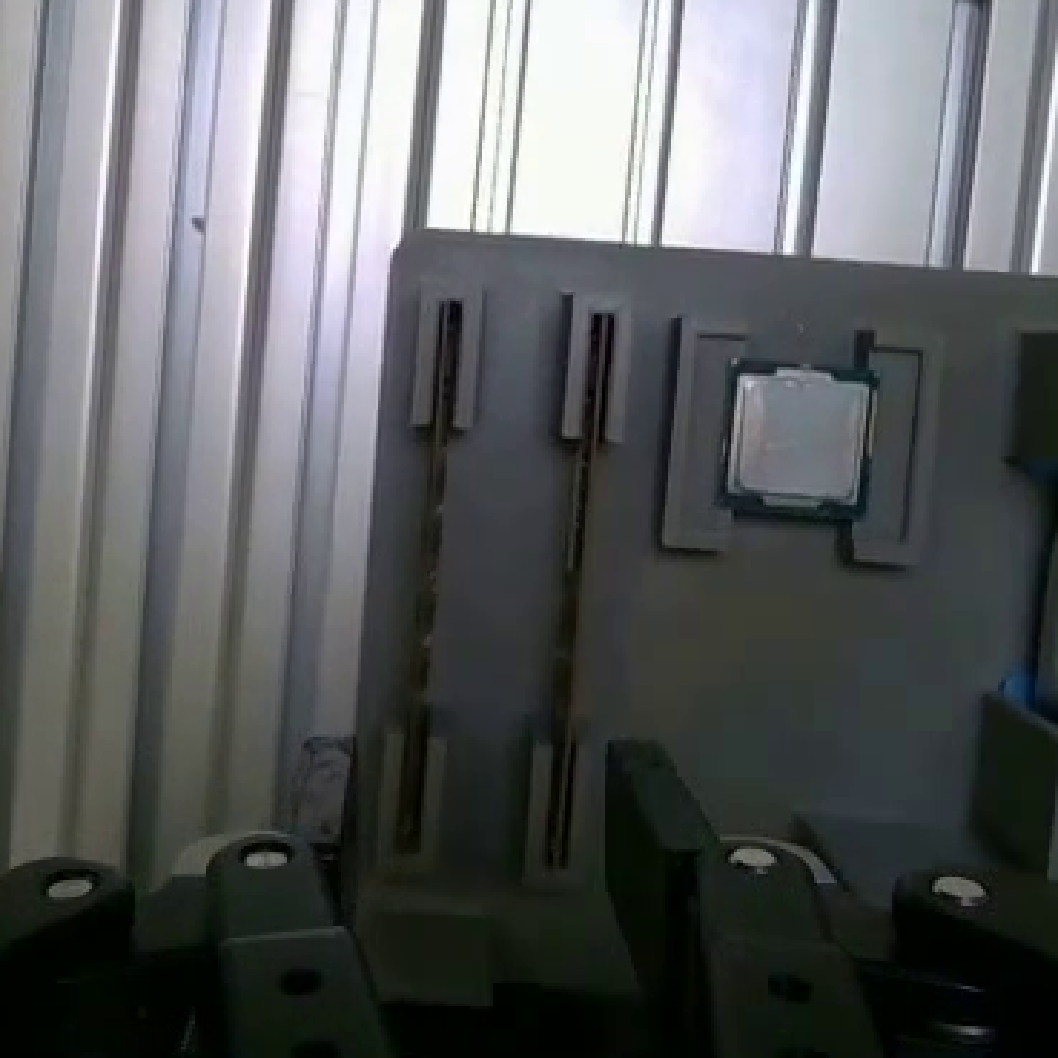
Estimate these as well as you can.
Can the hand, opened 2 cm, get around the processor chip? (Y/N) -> N.
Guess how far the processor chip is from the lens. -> 27.5 cm.
